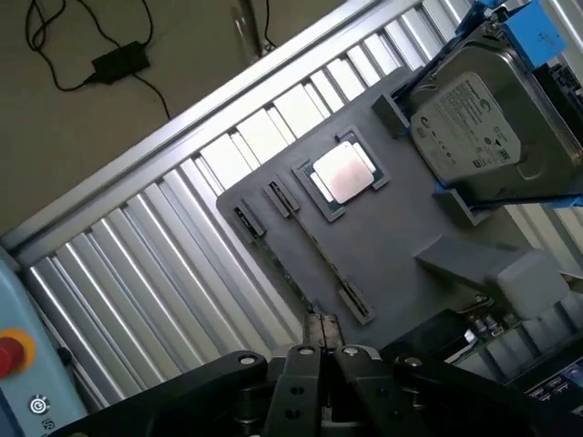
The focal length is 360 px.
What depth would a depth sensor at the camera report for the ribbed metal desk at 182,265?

Close to 32.5 cm.

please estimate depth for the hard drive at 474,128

22.1 cm or so.

